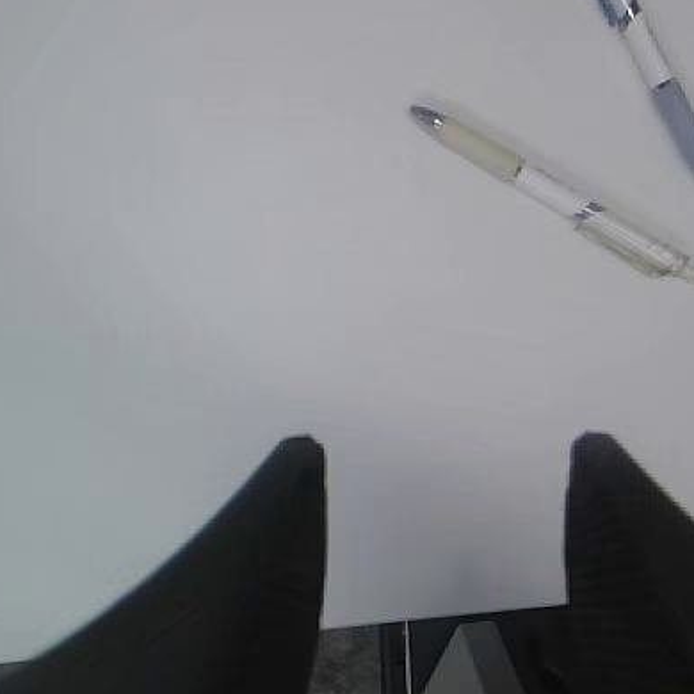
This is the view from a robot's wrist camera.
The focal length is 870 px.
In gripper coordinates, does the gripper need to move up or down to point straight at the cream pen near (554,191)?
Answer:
Down
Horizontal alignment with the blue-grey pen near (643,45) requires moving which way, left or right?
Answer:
Right
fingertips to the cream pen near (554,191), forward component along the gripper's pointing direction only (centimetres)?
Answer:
26.4 cm
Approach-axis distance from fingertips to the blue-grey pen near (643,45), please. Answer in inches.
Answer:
11.8 in
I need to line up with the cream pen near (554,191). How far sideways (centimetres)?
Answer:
Right by 4.9 cm
